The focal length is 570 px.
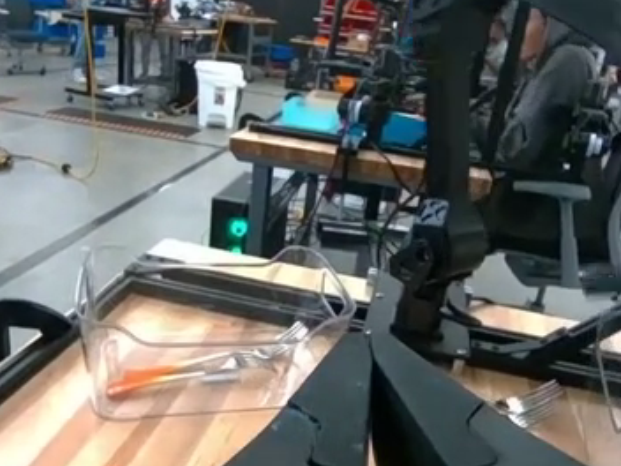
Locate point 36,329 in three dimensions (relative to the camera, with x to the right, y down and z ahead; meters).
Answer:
(-0.287, 0.101, 0.595)

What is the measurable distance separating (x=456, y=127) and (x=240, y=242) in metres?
1.814

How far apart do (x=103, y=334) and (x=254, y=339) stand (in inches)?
7.78

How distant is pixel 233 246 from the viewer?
2.382 m

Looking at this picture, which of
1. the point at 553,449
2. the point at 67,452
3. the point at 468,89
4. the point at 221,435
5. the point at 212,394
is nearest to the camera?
the point at 553,449

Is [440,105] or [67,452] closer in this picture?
[67,452]

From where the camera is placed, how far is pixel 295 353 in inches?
24.78

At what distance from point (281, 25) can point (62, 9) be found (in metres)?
2.066

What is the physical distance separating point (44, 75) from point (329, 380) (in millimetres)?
6943

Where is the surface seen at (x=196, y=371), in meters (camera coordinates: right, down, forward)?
(-0.116, 0.142, 0.578)

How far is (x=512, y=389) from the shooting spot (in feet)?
2.066

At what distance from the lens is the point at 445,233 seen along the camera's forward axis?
608 millimetres

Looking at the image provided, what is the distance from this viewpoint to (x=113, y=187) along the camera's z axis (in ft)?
12.781

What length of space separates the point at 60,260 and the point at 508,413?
2.671 m

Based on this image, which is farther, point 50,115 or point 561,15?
point 50,115

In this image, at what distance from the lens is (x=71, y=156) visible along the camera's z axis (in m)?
4.436

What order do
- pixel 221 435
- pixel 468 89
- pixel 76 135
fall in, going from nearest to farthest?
pixel 221 435 → pixel 468 89 → pixel 76 135

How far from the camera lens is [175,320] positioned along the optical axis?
686mm

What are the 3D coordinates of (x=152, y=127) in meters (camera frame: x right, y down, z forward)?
(-1.486, -0.983, 5.444)

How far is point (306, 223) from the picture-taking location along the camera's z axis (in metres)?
2.833

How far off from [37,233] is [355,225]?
1.706m

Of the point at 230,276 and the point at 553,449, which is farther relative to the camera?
the point at 230,276

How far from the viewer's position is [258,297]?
0.740 meters
